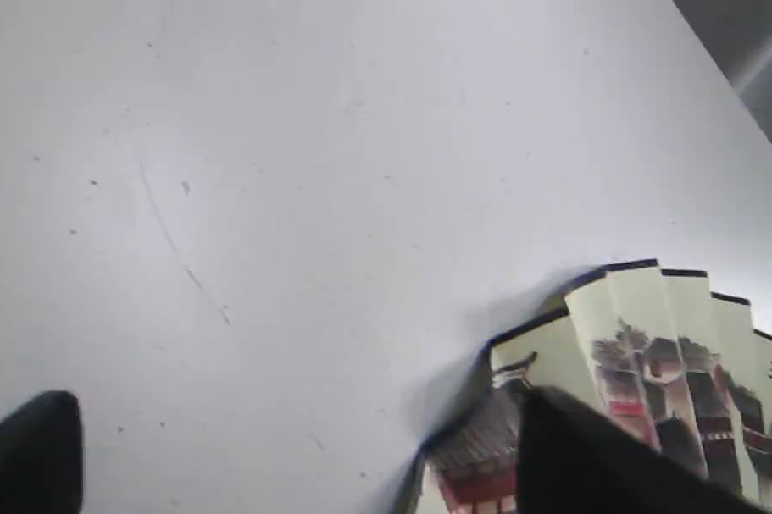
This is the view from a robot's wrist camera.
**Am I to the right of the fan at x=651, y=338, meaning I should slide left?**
no

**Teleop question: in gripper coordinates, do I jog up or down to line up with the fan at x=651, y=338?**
down

